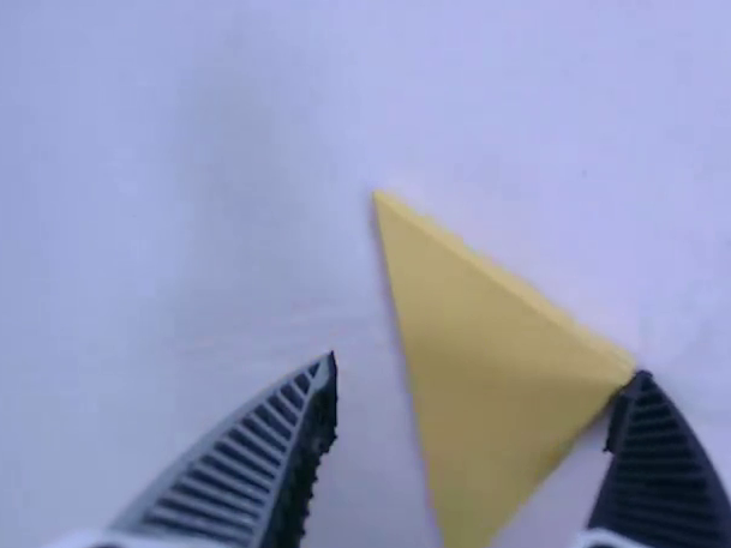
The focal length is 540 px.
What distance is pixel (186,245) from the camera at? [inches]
About 7.0 inches.

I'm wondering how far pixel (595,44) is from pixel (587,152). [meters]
About 0.022 meters.

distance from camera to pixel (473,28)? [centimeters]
About 12.4 centimeters.

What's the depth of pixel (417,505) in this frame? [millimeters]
About 150 millimeters.

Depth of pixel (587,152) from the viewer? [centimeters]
About 11.7 centimeters.

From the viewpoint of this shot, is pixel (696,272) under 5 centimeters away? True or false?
False.

